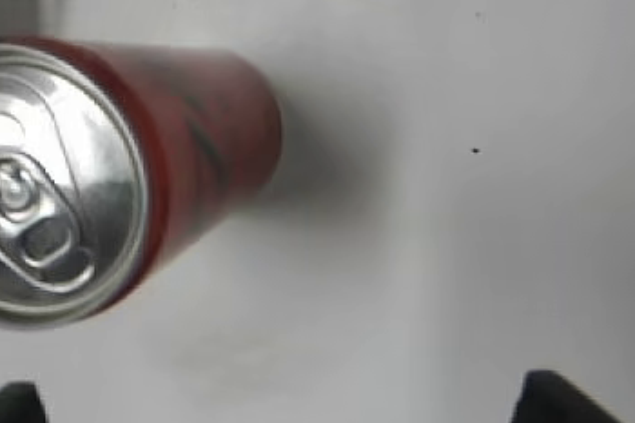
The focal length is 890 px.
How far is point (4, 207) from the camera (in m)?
0.171
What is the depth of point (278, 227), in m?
0.308
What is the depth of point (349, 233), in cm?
30.4
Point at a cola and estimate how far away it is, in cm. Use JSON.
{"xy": [60, 173], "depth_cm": 16.8}
